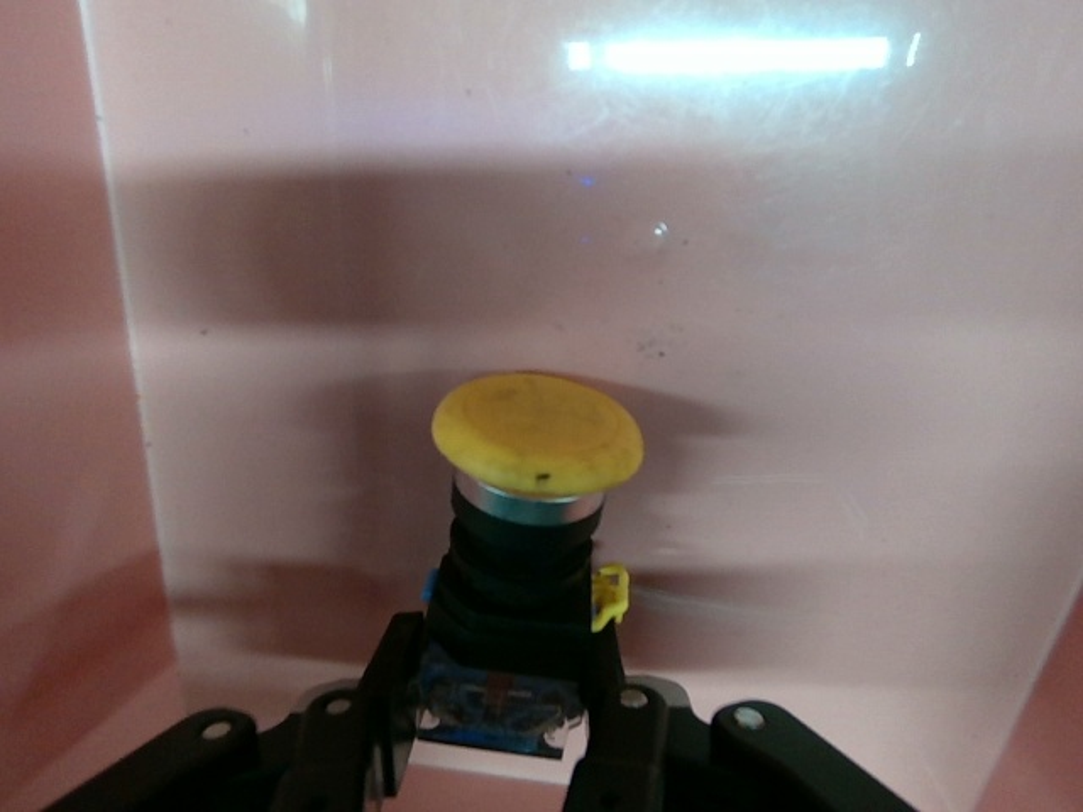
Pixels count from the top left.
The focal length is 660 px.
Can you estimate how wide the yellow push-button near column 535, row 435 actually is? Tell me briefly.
Something like 1.6 inches.
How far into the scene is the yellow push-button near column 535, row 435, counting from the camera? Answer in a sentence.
The depth is 4.8 inches.
